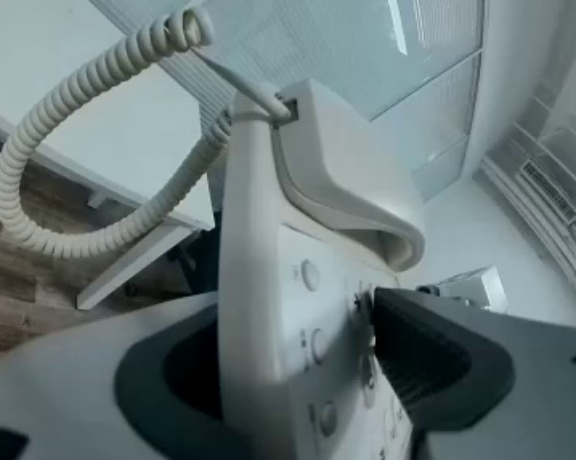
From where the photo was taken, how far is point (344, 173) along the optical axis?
0.249 ft

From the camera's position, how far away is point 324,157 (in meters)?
0.071

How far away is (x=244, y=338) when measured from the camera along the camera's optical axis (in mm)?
60

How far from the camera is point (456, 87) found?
1200mm

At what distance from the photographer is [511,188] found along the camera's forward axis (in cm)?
213.2

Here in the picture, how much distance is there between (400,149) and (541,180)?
1.920 m

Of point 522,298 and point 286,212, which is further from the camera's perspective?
point 522,298

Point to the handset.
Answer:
(340, 170)

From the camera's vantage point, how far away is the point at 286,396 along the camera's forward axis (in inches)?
2.25

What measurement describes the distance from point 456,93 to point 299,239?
6.210 feet

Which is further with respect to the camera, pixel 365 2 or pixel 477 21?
pixel 477 21

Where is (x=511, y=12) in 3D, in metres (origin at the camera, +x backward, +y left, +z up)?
(-0.714, -1.367, 1.288)

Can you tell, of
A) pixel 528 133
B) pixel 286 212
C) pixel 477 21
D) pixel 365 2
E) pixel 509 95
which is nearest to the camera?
pixel 286 212

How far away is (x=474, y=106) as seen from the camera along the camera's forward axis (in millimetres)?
1437

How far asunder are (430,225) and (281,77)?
8.916 ft

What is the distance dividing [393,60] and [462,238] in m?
2.535

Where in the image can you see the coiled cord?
(39,127)

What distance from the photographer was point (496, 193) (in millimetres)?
2496

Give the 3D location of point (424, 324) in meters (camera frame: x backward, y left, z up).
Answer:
(-0.064, -0.039, -0.029)
